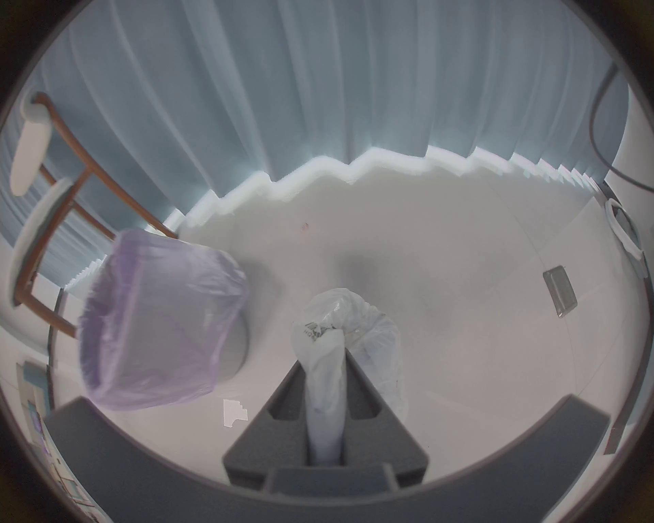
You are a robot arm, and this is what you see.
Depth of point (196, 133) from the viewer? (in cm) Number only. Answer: 33.4
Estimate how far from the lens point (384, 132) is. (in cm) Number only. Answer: 43.3
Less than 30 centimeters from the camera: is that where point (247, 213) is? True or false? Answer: false
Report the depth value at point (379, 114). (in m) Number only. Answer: 0.380
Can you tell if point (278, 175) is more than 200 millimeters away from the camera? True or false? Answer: true
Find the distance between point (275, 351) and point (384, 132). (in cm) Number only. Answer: 62.2
